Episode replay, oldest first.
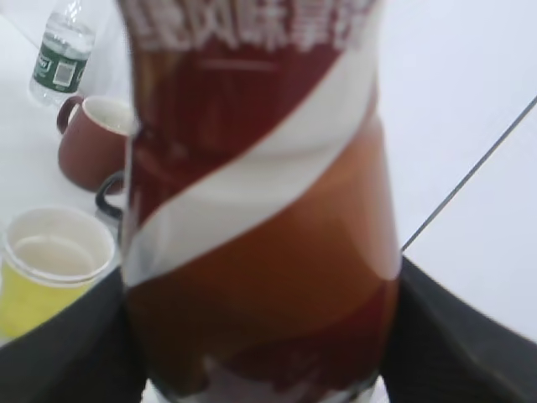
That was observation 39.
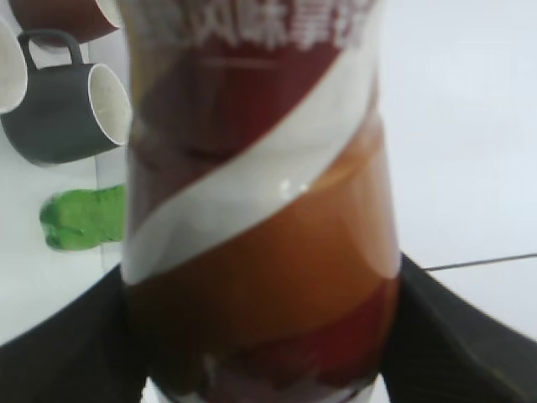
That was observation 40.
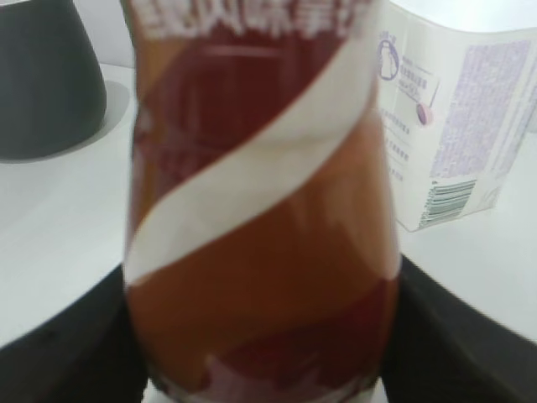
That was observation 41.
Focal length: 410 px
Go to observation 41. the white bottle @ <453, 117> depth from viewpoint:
5.6 in
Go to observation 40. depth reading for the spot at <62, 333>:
3.0 in
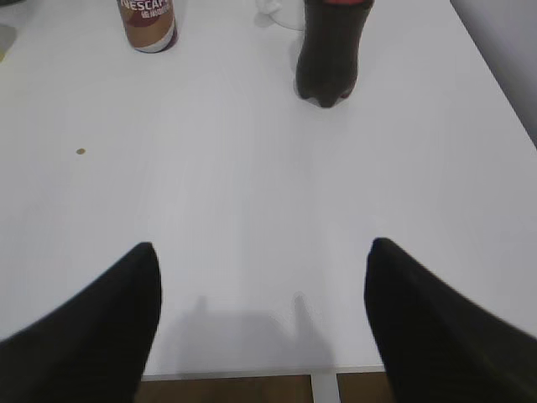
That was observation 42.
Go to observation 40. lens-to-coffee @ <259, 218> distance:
2.6 in
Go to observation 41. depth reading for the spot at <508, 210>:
7.3 in
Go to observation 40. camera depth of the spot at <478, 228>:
19.1 in
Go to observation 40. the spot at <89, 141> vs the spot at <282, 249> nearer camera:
the spot at <282, 249>
